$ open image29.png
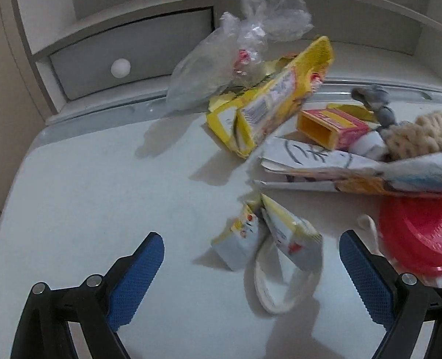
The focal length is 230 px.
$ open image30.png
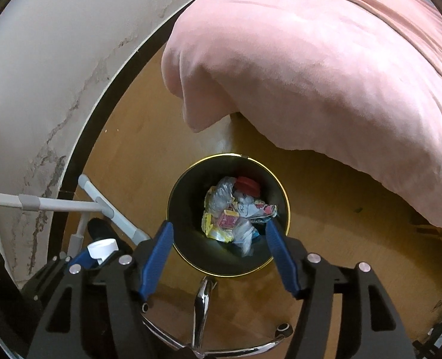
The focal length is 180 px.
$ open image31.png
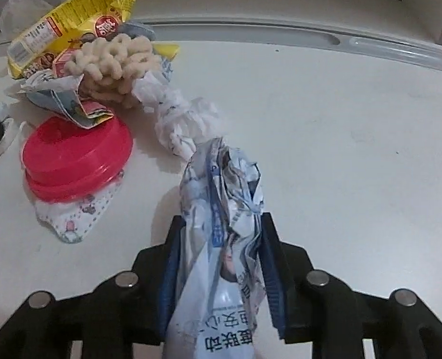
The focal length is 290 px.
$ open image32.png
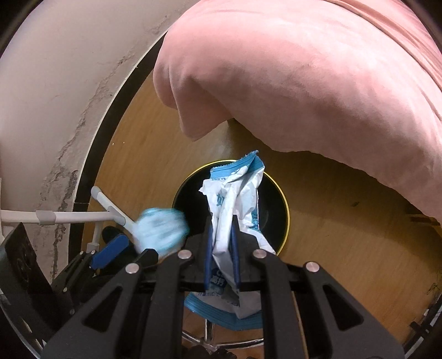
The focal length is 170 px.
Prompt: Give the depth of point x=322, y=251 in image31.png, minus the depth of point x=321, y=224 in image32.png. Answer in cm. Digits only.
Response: -32.9

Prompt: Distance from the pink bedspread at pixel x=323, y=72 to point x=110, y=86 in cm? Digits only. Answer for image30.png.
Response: 88.2

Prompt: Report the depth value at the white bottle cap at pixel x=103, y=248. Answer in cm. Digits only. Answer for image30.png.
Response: 14.2

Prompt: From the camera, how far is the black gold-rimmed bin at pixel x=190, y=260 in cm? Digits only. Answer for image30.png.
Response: 33.6

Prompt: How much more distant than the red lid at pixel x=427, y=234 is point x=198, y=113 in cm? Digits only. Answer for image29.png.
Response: 12.5

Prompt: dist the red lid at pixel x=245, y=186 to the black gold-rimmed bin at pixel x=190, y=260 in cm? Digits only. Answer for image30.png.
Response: 23.0

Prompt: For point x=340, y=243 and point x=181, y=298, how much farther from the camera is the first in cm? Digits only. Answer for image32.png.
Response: 40.4

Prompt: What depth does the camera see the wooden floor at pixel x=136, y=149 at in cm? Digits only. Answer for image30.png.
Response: 68.3

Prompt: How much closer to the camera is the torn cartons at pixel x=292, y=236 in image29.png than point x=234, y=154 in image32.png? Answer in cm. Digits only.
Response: 47.9

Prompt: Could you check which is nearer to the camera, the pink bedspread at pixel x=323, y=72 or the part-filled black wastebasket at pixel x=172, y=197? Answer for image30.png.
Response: pink bedspread

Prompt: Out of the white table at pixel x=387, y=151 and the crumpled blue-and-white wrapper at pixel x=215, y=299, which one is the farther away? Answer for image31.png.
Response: white table

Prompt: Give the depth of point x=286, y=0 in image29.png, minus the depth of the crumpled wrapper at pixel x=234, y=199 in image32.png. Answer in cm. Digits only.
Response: 3.9

